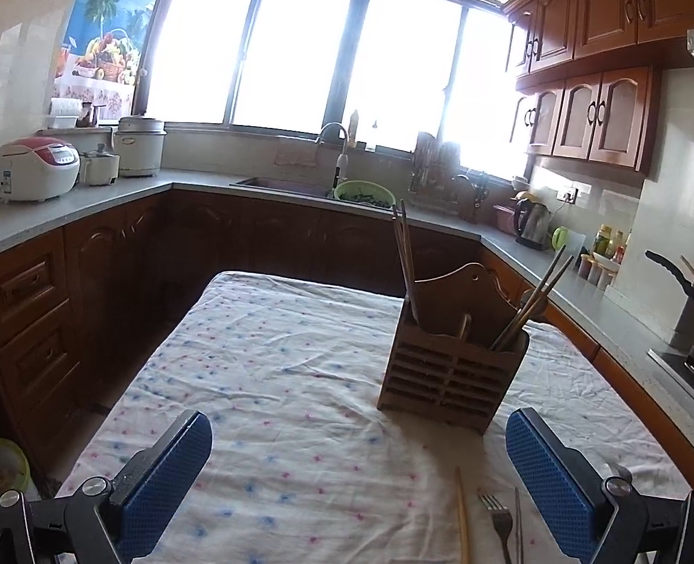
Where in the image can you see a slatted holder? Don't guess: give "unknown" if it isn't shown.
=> (451, 375)
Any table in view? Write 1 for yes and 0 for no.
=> 1
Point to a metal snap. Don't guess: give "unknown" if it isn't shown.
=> unknown
